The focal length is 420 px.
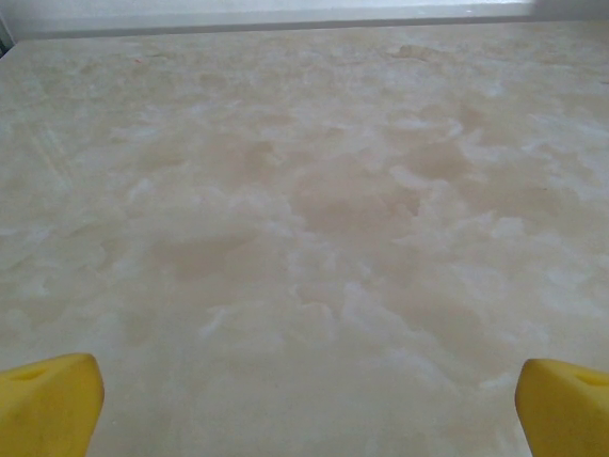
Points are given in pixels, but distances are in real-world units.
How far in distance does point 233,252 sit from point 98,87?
21.5 cm

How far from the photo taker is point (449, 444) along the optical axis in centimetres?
14.8

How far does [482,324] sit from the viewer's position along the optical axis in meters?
0.179

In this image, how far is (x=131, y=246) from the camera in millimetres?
215

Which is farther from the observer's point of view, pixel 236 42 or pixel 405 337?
pixel 236 42

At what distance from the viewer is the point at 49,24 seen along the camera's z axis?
0.412 m

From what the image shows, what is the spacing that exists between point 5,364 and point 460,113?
0.957ft

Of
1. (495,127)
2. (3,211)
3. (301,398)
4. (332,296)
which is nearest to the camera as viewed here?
(301,398)

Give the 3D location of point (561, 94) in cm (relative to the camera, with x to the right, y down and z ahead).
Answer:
(18.6, -9.7, 30.0)

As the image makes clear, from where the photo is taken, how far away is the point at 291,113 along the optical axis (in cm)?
29.3

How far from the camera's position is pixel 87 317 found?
0.187 metres

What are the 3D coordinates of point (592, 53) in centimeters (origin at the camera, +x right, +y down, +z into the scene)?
(23.7, -14.4, 34.1)

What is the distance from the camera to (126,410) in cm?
15.9

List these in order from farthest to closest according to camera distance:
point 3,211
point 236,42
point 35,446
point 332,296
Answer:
point 236,42 → point 3,211 → point 332,296 → point 35,446

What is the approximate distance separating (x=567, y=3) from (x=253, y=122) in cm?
34.2

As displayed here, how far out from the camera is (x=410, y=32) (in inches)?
14.86

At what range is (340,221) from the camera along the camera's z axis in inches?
8.75

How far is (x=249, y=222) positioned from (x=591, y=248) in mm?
172

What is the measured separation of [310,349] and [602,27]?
406 millimetres

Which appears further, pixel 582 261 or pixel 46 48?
pixel 46 48

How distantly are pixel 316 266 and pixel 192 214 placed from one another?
77 mm

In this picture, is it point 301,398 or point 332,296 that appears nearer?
point 301,398

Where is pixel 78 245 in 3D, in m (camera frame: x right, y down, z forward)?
(-0.118, 0.009, 0.217)
